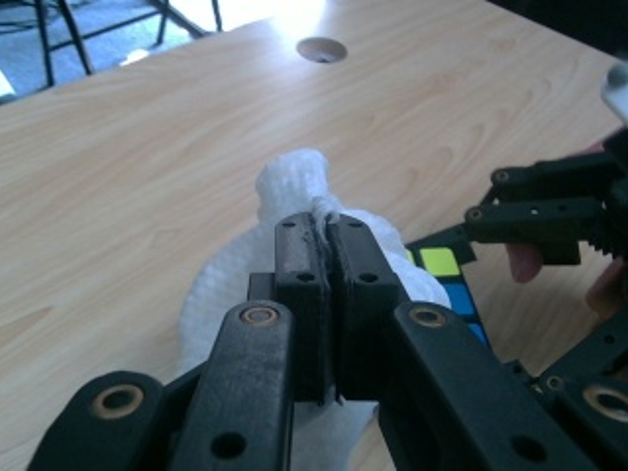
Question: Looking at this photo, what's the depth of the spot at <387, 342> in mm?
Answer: 73 mm

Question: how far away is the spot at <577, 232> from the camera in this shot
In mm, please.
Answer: 183 mm

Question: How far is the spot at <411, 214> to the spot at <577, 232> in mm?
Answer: 121 mm

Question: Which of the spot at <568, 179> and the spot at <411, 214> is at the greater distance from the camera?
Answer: the spot at <411, 214>

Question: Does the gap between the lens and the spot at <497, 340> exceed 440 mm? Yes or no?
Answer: no

